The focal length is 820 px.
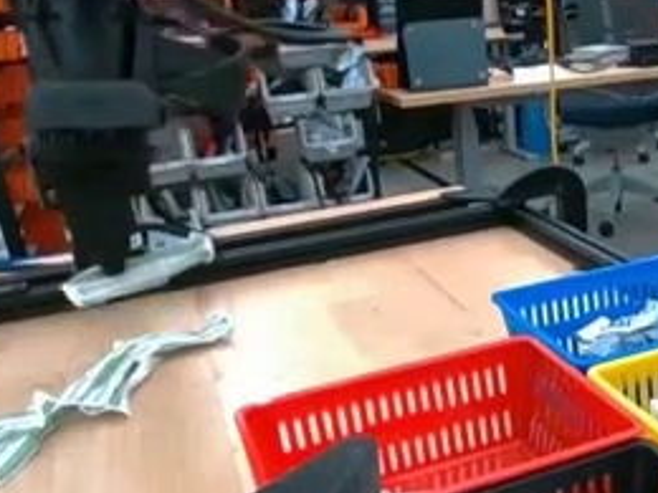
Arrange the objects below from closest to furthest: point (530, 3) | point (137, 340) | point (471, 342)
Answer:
point (471, 342), point (137, 340), point (530, 3)

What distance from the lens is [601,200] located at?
3588mm

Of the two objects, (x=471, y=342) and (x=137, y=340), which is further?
(x=137, y=340)

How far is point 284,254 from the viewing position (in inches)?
30.25

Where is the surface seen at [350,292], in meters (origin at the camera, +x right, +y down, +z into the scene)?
(0.020, 0.038, 0.680)

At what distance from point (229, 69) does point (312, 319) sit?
21.1 cm

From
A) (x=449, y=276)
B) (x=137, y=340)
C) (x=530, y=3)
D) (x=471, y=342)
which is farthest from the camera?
(x=530, y=3)

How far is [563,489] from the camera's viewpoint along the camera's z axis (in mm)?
298

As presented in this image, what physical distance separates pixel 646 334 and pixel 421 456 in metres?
0.138

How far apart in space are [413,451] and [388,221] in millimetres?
426

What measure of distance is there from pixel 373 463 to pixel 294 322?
1.773 feet

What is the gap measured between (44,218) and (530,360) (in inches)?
102.08

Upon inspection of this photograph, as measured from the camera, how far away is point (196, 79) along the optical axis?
0.497 m

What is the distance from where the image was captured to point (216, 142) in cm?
243.6

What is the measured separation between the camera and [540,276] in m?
0.649

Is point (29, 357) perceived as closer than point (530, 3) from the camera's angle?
Yes

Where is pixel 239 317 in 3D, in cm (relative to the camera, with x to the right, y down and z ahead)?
(-6.6, 5.6, 66.5)

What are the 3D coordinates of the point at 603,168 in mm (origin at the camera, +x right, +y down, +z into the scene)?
(1339, -389, 3895)

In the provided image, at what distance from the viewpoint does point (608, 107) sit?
3.106 meters

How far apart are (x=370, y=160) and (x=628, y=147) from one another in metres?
2.145

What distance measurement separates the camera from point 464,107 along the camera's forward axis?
2.570 meters

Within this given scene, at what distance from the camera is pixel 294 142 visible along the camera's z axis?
2.446 meters
